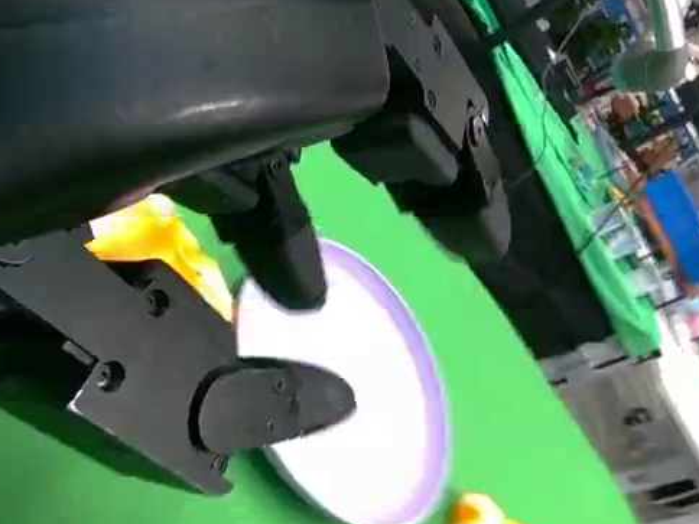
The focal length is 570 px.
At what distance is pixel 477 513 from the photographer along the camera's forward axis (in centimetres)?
39.3

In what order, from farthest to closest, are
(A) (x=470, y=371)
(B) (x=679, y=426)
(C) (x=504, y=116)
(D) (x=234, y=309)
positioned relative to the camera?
(B) (x=679, y=426)
(C) (x=504, y=116)
(A) (x=470, y=371)
(D) (x=234, y=309)

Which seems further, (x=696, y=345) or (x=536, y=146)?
(x=696, y=345)

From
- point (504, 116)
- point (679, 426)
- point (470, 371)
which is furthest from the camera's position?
point (679, 426)

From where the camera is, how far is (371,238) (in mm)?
521

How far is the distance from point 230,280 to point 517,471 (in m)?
0.353

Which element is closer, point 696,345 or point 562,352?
point 562,352

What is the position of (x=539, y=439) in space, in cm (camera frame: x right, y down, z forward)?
(20.9, 19.6, 60.9)

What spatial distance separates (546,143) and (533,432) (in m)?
0.618

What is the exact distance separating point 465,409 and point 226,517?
0.287 m

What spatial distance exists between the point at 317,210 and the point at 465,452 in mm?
239

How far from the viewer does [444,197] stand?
0.503 ft

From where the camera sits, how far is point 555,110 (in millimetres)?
1304

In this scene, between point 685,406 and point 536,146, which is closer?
point 536,146

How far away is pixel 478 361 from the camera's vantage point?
0.577m

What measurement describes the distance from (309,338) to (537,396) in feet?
1.316

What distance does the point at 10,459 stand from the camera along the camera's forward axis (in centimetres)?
22.0

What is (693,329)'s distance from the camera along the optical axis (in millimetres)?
1854

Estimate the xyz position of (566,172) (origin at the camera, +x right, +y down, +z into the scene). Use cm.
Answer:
(42.5, -17.6, 108.2)

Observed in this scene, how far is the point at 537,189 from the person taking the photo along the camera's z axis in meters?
1.013

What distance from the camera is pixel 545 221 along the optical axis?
104.3 centimetres

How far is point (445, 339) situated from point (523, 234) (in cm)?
58.6

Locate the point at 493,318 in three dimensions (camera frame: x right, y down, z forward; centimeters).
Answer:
(17.1, 6.7, 66.5)
